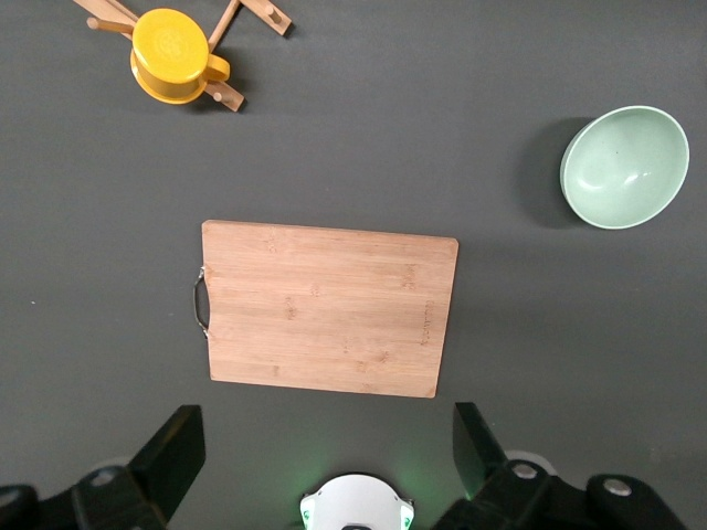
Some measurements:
Does the surface at (592, 159) fall at a range of less than 110 cm from the camera? Answer: Yes.
Where along the depth axis is the surface at (595, 211), counting from the camera? Answer in centimetres. No need to be exact. Digits only. Answer: 51
Give the 3D distance separating the surface at (592, 159) and the surface at (334, 184). Answer in centimetres. No need to be exact. Digits only. Answer: 32
Tell me how far into the scene the surface at (334, 184) sits, measured from the camera. Answer in centimetres. No need to be exact. Digits only. Answer: 54
Report the point-to-point distance between the surface at (595, 211) and the surface at (244, 356). Answer in centimetres. No need to be exact. Digits only. Answer: 50
